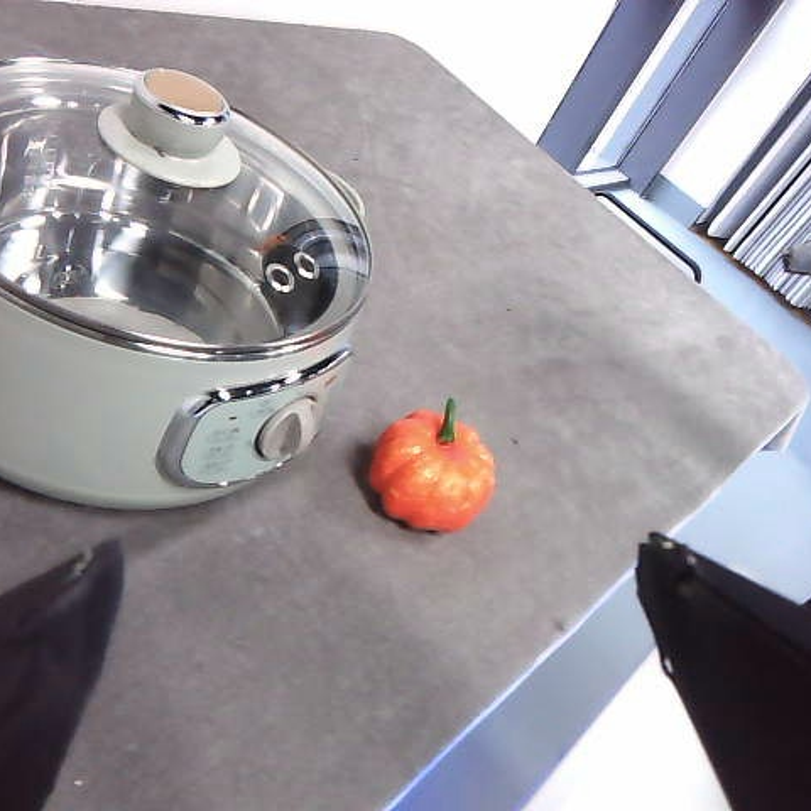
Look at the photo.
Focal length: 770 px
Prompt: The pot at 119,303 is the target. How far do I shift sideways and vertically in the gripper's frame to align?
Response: 176 millimeters left and 43 millimeters down

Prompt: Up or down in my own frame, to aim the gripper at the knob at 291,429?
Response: down

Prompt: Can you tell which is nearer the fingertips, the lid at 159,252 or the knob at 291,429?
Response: the knob

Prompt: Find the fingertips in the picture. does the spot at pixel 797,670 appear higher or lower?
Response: lower

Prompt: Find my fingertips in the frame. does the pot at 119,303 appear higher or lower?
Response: higher

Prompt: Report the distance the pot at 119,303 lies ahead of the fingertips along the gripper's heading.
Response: about 387 millimeters

